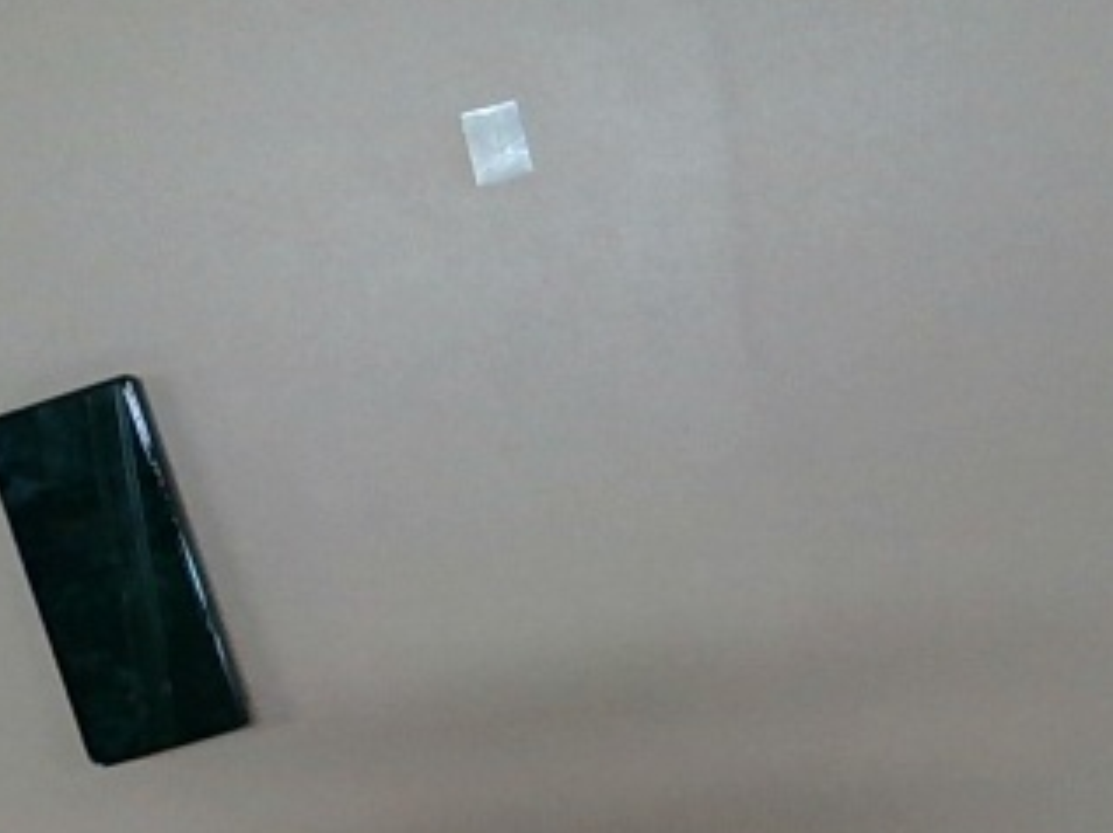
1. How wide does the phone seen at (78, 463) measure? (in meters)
0.073 m or so.
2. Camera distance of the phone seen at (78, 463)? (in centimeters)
Close to 56.8 cm.
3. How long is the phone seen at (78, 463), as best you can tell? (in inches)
Best guess, 6.2 in.
